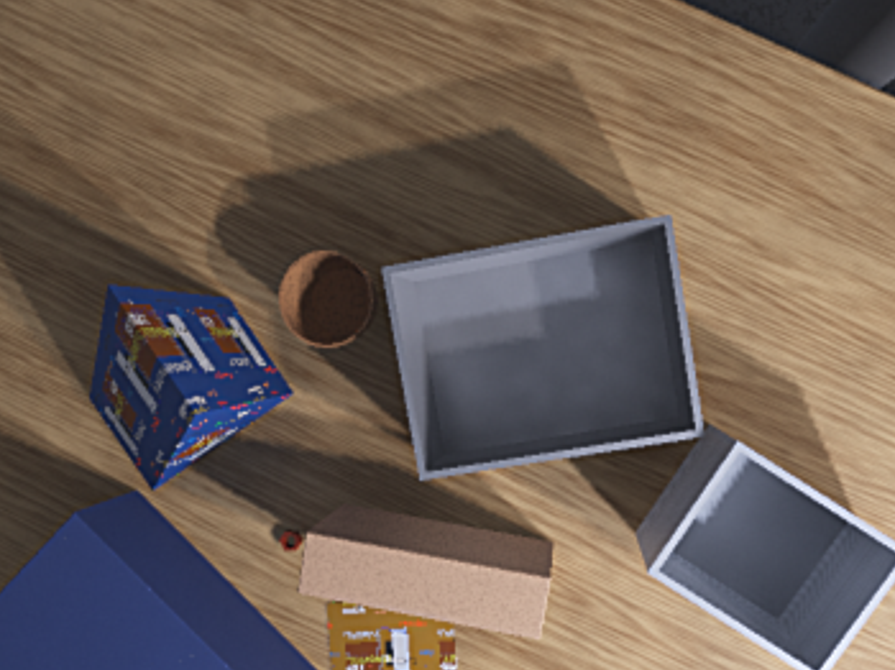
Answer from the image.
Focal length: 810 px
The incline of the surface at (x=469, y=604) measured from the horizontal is 0°.
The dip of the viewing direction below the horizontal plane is 81°.
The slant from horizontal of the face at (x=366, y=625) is 0°.
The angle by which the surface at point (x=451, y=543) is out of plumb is 0°.
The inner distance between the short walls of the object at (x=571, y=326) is 0.153 metres.
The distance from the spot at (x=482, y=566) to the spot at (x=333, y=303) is 0.199 metres.
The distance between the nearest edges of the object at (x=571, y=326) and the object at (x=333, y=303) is 0.015 metres.
